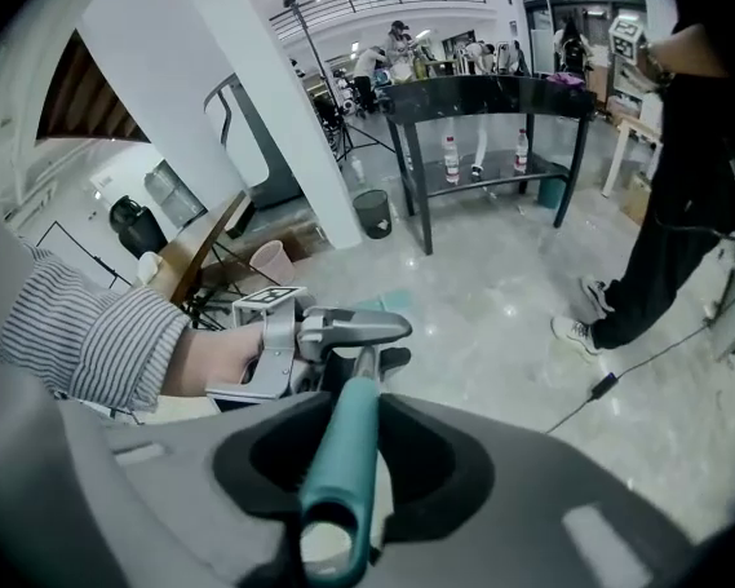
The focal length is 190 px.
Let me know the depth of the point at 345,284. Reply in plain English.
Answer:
I'd estimate 118.4 centimeters.
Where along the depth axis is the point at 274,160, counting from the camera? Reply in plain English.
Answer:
116.7 centimeters or so.
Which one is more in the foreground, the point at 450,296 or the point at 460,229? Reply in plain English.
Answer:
I'd say the point at 450,296.
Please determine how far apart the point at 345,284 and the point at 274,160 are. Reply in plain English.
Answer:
Estimated: 106.3 centimeters.
